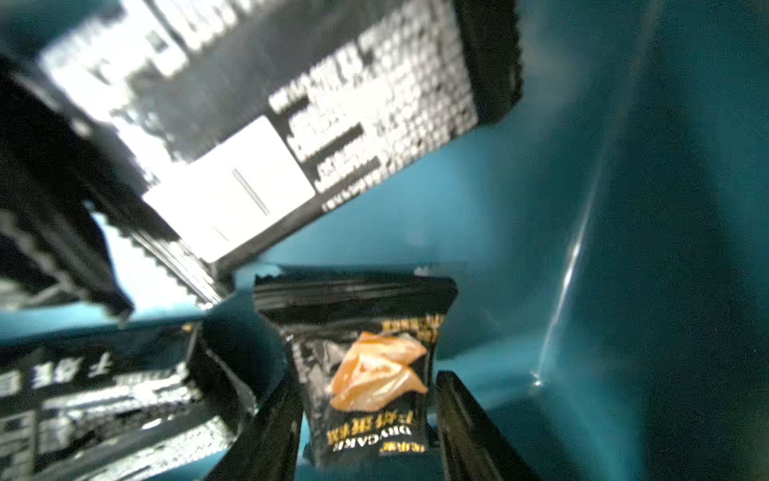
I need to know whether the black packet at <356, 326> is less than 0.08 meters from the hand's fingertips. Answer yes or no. Yes
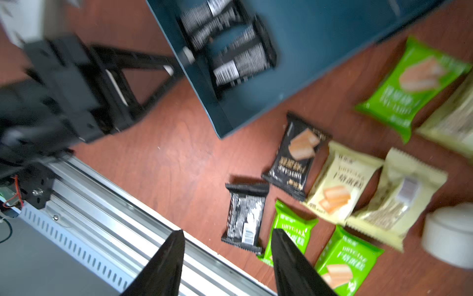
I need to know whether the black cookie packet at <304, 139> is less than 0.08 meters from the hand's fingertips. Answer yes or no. No
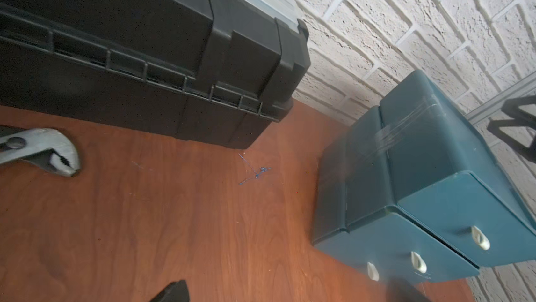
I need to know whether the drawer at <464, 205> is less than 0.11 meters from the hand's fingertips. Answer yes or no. No
